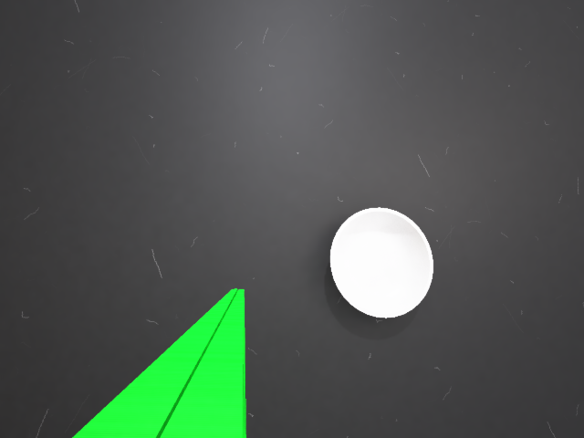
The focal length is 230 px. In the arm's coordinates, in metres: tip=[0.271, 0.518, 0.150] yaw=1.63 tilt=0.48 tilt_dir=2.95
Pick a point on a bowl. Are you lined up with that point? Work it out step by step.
Bowl: at (381, 263)
Going straight down, the gripper lands at: (246, 283)
Gap right in the picture ≈ 0.118 m
Gap up in the picture ≈ 0.019 m
Picture right, in the arm's axes = (cos(yaw), sin(yaw)) = (cos(1.63), sin(1.63)) = (-0.059, 0.998)
Picture up, in the arm's axes = (-sin(yaw), cos(yaw)) = (-0.998, -0.059)
Move = gap right * picture right + gap up * picture up = 0.118 * (-0.059, 0.998) + 0.019 * (-0.998, -0.059) = (-0.026, 0.117) m
New position = tip + move = (0.271, 0.518) + (-0.026, 0.117) = (0.245, 0.635) m
Distance to move = sqrt((-0.026)^2 + 0.117^2) = 0.120 m
Lined up (within 0.02 m)? 0.120 >= 0.02, so no
